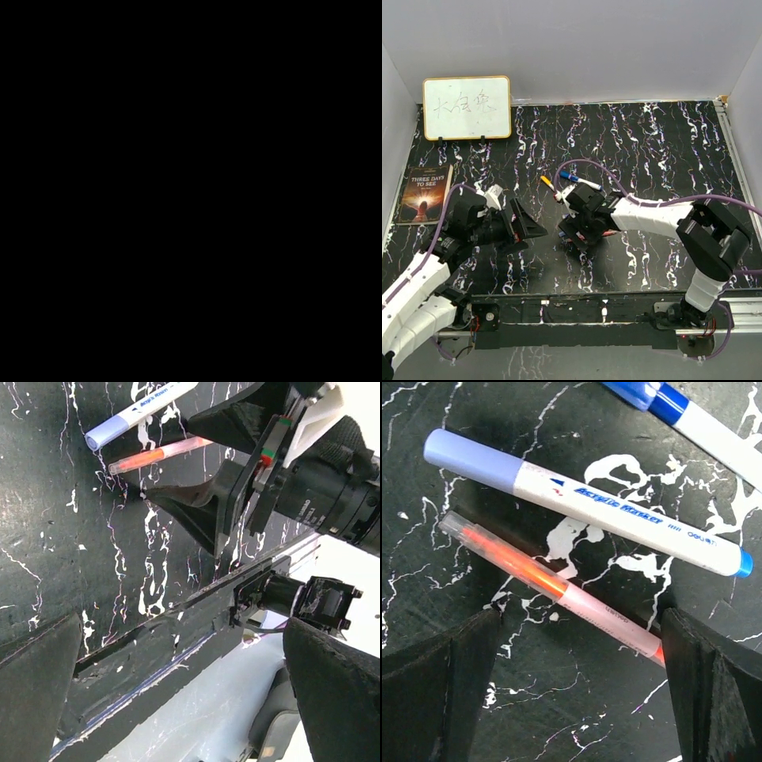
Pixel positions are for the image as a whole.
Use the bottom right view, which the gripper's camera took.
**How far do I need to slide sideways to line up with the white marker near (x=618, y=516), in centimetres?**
1.6 centimetres right.

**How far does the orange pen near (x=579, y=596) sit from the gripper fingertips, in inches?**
About 0.6 inches.

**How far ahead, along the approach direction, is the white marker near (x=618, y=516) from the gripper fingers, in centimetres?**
About 1.2 centimetres.

